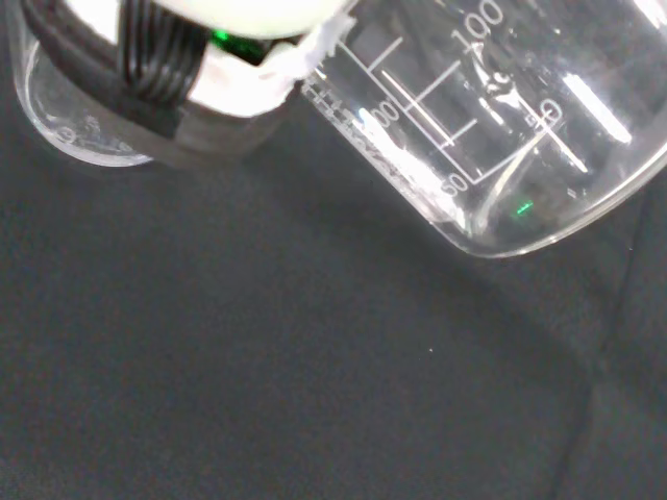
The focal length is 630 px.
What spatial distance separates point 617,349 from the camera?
312 millimetres

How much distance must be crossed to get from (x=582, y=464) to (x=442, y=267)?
10.9cm

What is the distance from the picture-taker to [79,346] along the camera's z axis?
216mm

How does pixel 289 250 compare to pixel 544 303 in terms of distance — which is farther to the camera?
pixel 544 303

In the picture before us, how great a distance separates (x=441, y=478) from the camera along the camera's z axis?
0.258 meters

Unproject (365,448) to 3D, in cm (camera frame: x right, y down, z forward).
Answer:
(1.1, 7.7, 24.8)

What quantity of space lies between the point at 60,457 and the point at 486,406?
0.549 feet

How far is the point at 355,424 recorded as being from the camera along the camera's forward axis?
24.9 centimetres

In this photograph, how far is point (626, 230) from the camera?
0.334 meters

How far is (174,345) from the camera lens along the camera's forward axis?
0.228 meters

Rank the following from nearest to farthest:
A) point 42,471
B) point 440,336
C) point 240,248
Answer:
point 42,471
point 240,248
point 440,336

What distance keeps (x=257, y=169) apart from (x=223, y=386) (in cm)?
8.7

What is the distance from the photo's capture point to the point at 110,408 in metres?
0.215

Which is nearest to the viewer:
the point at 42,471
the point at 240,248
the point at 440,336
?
the point at 42,471

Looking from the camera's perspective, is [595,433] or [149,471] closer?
[149,471]

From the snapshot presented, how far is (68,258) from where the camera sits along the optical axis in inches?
8.68

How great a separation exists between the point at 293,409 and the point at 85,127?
126mm

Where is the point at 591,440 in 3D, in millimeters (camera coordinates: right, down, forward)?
(116, 87, 293)

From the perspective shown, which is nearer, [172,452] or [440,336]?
[172,452]

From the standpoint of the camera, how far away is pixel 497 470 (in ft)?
0.886

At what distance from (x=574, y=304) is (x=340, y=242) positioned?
12.5 centimetres

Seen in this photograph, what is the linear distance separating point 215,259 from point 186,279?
1.3 centimetres

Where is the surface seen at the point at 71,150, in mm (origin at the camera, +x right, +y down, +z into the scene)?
(-94, -36, 227)
